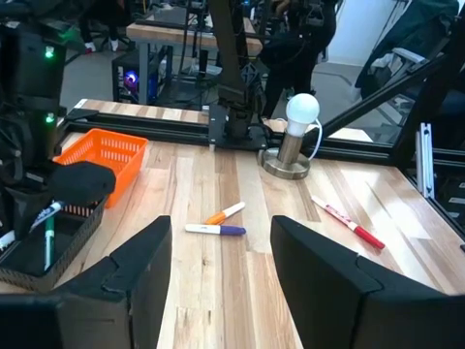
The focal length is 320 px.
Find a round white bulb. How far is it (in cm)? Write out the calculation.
Position in the image: (302, 107)
Edges: (302, 93), (302, 135)
Size in the image = 135 − 93 = 42 px
Actual size ≈ 7.5 cm
Distance = focal length × actual size / size in the image = 320 × 7.5 / 42 = 57.1 cm
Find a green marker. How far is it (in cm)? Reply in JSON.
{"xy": [48, 248], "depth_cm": 39.6}
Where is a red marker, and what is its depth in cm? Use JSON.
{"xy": [360, 232], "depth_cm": 48.5}
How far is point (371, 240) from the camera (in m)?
0.472
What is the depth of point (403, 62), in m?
2.103
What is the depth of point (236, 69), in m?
0.552
